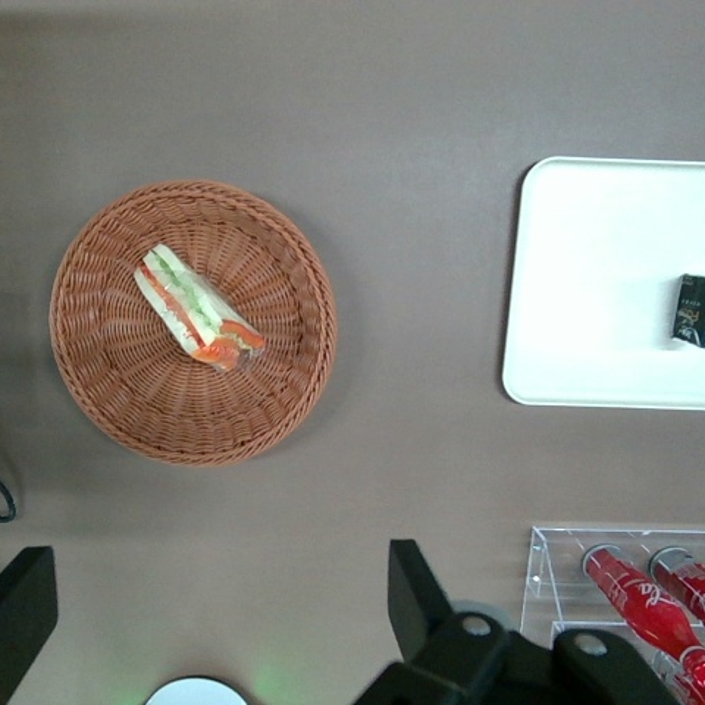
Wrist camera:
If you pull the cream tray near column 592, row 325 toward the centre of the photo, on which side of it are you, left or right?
left
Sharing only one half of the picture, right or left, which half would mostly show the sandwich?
left
